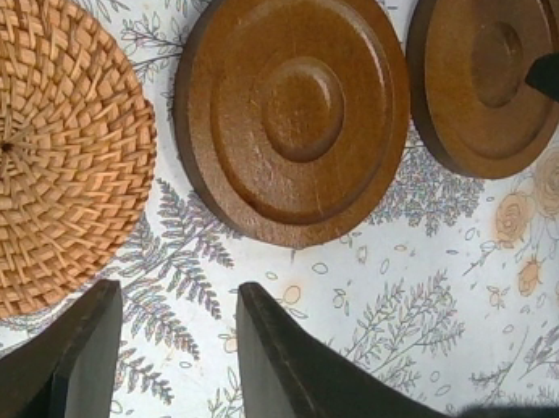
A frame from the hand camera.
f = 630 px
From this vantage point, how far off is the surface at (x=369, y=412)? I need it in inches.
3.0 inches
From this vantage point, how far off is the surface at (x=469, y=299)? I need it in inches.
13.3 inches
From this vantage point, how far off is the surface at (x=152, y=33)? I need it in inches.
8.5 inches
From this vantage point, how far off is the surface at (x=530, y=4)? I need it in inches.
12.7 inches
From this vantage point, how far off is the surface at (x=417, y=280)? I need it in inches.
12.3 inches
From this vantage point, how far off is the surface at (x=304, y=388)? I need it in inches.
3.4 inches
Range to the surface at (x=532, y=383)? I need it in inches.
15.1 inches
